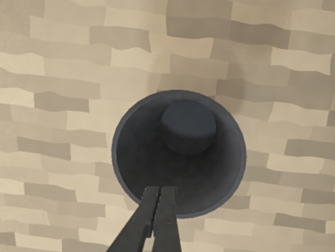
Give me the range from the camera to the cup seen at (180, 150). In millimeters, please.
Around 245 mm.
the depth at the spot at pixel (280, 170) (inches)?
Around 9.4 in.
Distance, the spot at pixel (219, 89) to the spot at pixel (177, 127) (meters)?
Around 0.049 m.
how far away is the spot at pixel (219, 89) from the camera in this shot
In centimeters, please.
Around 23.4 cm.
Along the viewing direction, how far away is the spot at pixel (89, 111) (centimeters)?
Around 25.4 cm.
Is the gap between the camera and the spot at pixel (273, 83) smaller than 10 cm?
No.
